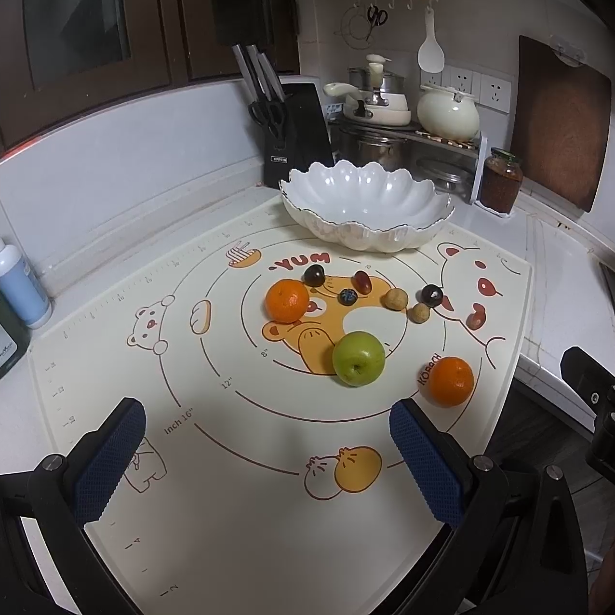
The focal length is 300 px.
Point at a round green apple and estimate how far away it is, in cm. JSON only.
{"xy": [358, 358], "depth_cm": 24.2}
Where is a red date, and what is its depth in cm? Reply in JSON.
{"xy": [476, 320], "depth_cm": 28.7}
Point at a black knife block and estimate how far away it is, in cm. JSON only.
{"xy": [295, 133], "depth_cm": 49.8}
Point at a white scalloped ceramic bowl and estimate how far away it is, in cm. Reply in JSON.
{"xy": [363, 208], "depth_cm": 50.0}
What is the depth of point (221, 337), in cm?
32.4
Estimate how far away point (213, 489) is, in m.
0.209
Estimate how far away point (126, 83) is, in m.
0.373
